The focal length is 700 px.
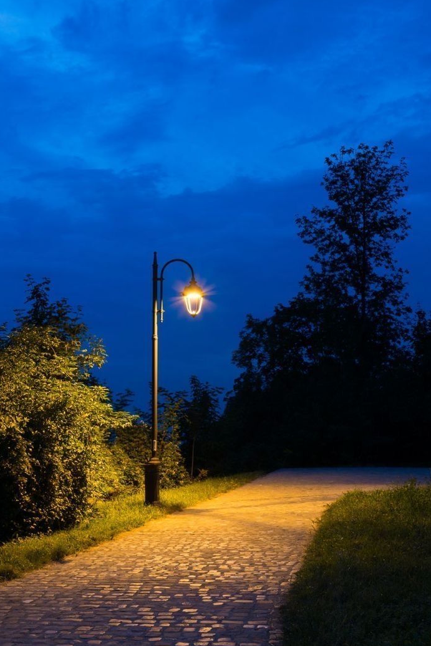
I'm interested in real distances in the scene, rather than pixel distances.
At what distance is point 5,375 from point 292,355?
2201 cm

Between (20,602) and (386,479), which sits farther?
(386,479)

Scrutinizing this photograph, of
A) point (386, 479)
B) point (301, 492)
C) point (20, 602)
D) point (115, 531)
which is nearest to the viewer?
point (20, 602)

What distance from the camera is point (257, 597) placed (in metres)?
6.62

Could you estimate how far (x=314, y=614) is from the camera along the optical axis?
5672 mm

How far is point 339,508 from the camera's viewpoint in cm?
1218

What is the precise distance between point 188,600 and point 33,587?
1716mm

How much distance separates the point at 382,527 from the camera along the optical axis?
9.65 m

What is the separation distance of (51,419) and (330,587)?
19.5ft

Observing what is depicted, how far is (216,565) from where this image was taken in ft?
26.8

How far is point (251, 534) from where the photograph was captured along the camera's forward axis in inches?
414

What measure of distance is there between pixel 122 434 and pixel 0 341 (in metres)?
6.57

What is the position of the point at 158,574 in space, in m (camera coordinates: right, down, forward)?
(-0.62, 2.76, 7.69)

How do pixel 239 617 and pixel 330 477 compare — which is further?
pixel 330 477

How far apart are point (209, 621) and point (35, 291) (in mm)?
13156

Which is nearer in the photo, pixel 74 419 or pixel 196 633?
pixel 196 633

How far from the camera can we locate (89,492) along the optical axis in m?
11.8

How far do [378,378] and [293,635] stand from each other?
25.3 metres

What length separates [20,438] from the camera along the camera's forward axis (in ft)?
34.0

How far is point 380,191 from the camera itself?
34500 millimetres

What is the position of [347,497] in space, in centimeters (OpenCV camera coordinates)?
(260, 345, 1384)

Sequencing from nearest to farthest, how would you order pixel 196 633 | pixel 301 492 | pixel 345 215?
pixel 196 633, pixel 301 492, pixel 345 215

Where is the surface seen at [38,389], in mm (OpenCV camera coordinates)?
(-2955, 1112, 11696)
